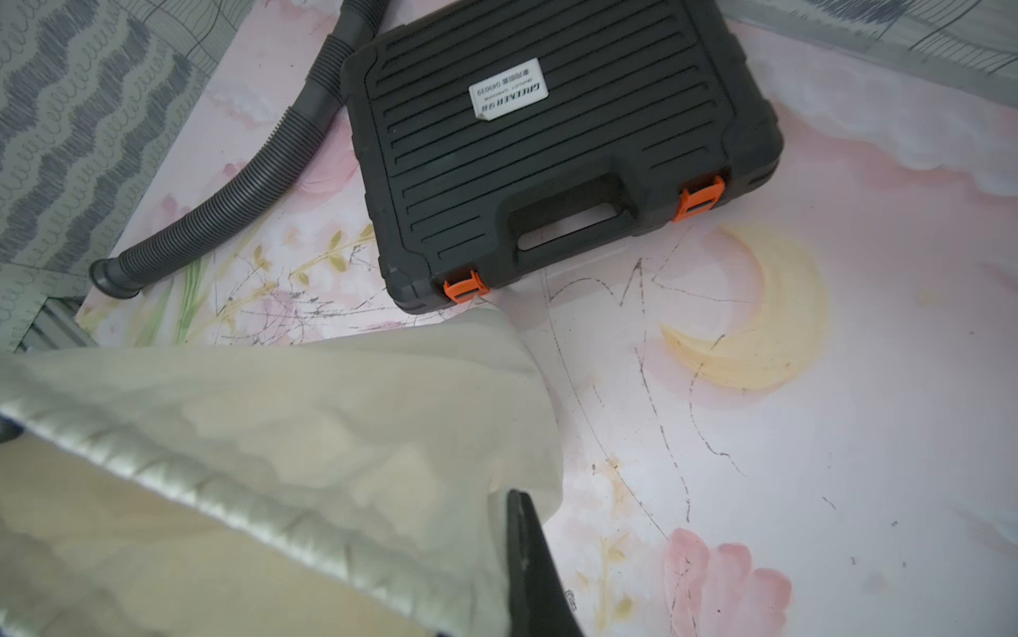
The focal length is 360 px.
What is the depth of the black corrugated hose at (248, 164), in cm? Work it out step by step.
True size: about 47.5 cm
Edge pixels: (122, 298), (378, 28)
Apparent size = sqrt((378 - 122)^2 + (298 - 28)^2) = 372 px
Distance = focal length * true size / apparent size = 360 * 47.5 / 372 = 46.0 cm
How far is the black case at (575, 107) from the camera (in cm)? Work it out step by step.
True size: about 35.6 cm
Edge pixels: (365, 187), (739, 46)
Apparent size = sqrt((739 - 365)^2 + (187 - 46)^2) = 400 px
Distance = focal length * true size / apparent size = 360 * 35.6 / 400 = 32.0 cm
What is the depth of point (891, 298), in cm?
32.1
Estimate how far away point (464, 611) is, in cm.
6.1
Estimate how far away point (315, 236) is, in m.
0.453
